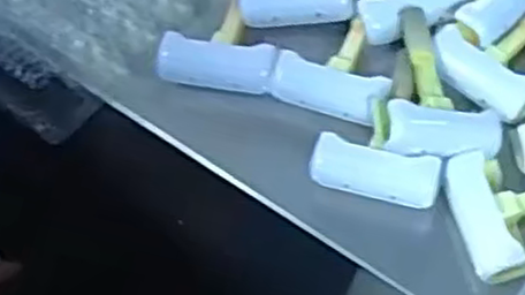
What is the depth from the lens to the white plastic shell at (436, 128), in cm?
50.6
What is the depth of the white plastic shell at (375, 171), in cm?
50.6
